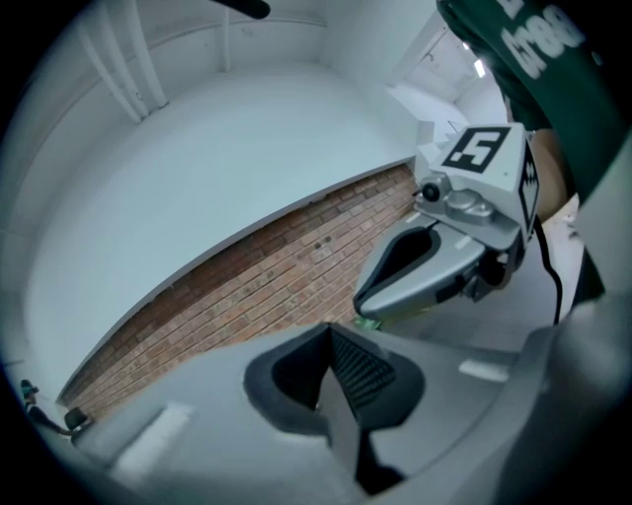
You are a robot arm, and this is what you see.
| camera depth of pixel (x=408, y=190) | 112.5 cm. |
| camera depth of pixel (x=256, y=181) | 66.0 cm. |
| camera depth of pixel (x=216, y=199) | 59.6 cm. |
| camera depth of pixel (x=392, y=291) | 9.9 cm. |
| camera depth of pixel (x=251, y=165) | 66.6 cm. |
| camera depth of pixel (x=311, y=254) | 81.0 cm. |
